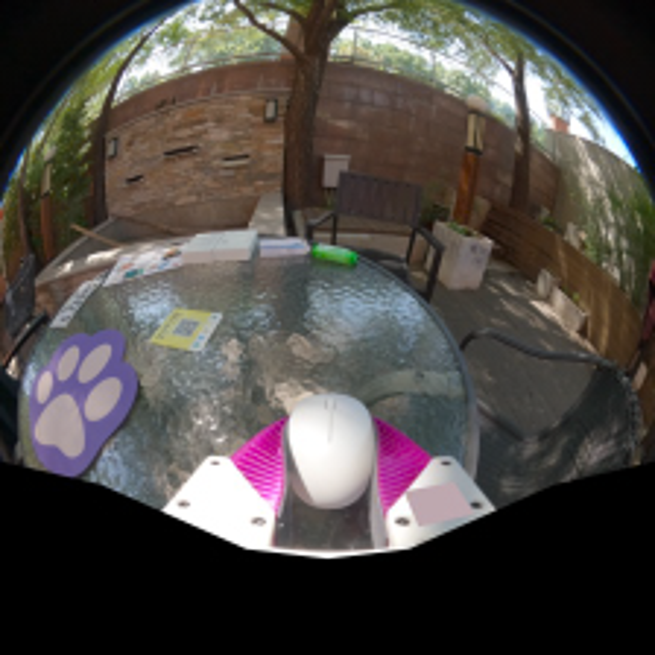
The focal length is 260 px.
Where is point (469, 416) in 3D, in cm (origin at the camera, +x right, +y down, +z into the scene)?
(15.8, 10.1, 24.2)

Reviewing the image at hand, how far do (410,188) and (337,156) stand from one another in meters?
1.908

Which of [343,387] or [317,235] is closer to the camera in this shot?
[343,387]

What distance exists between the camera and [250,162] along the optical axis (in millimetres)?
2443

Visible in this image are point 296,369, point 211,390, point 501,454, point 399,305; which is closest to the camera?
point 211,390

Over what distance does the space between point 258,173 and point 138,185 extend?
167.8 cm

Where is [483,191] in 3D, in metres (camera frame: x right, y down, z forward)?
(2.584, -2.236, 3.189)

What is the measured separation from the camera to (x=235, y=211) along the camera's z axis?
278.8cm

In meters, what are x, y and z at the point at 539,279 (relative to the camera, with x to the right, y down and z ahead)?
(2.765, -0.618, 2.413)

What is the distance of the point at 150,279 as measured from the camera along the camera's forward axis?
41.6 cm

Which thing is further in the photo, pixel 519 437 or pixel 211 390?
pixel 519 437

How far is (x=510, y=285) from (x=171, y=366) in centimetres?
321.8

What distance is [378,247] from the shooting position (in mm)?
2268

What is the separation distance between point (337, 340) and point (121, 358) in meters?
0.296

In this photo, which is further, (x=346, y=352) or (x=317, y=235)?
(x=317, y=235)

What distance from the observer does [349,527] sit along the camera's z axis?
0.150m

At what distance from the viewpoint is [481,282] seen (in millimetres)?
2328

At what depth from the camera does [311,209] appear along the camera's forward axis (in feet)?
9.261

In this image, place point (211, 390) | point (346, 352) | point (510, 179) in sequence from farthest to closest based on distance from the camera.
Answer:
point (510, 179) → point (346, 352) → point (211, 390)

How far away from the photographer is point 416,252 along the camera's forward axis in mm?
2477

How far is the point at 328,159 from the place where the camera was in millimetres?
2608

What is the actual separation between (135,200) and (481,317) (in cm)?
411.7

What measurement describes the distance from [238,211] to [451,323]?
2.673 meters
